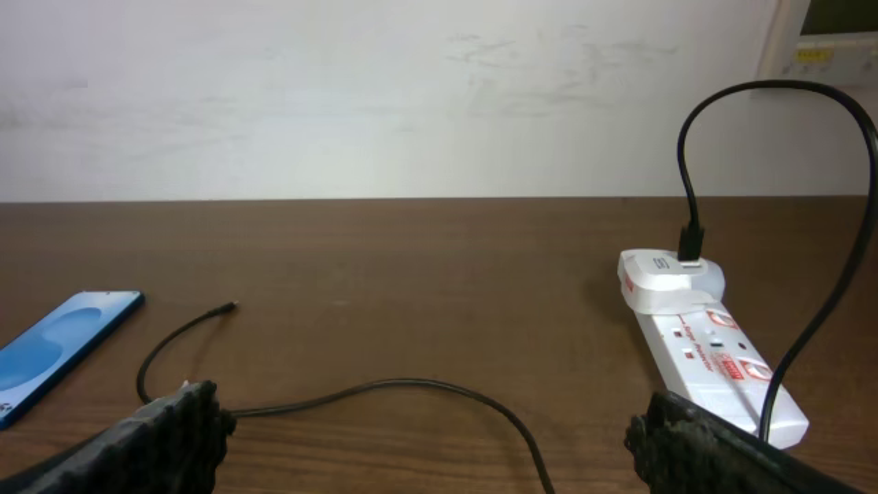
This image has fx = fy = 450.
Would the gripper's fingertips stop short of the white adapter @ x=715, y=371 on a forward move of 8.3 centimeters?
Answer: Yes
If the fingertips moved straight toward the phone @ x=47, y=350 and could travel 20 centimeters, would they fall short of it?
Answer: Yes
Locate the white adapter @ x=715, y=371 first; is the phone @ x=47, y=350 on its left or right side in the image?
Answer: left
